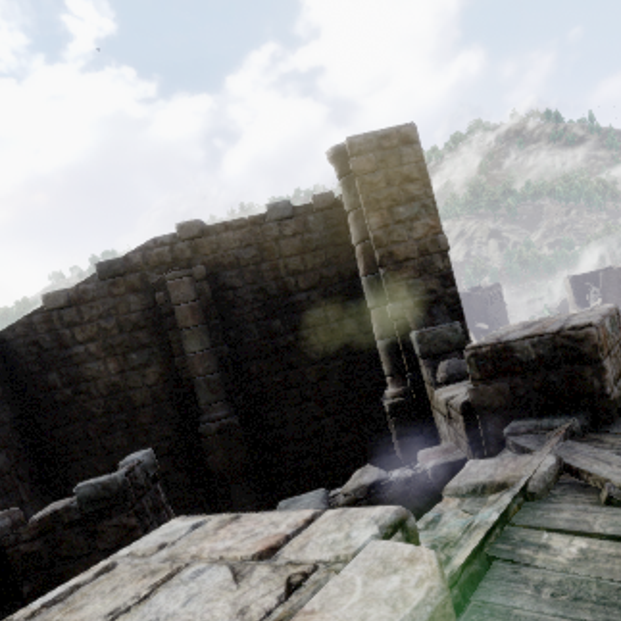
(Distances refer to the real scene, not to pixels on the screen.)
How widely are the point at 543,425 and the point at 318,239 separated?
38.1 ft

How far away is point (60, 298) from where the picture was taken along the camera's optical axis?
1638cm

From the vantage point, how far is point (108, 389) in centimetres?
1645

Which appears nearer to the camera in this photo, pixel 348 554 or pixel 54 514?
pixel 348 554

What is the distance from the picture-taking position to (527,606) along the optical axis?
2.78 meters

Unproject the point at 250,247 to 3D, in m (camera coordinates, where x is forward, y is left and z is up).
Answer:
(16.40, 1.42, 1.55)

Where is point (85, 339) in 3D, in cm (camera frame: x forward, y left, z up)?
(1645, 552, -81)

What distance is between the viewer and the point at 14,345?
16.5m

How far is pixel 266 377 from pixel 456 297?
6742 mm

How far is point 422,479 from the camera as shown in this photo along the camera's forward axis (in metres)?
6.89

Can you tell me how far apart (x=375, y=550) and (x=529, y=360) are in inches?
160

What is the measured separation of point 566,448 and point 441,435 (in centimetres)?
611

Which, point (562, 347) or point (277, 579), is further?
point (562, 347)

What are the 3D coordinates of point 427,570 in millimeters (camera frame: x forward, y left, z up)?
(1721, -347, -769)

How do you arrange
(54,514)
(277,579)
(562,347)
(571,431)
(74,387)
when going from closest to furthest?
(277,579) < (571,431) < (562,347) < (54,514) < (74,387)

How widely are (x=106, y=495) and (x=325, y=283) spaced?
10.4 m

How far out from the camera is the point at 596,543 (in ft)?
10.6

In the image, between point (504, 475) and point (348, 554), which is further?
point (504, 475)

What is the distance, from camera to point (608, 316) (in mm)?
5687

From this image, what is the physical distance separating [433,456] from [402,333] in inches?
170

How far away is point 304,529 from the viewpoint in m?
2.32

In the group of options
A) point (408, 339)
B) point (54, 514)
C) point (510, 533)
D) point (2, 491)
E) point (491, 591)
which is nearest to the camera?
point (491, 591)

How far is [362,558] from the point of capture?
193cm
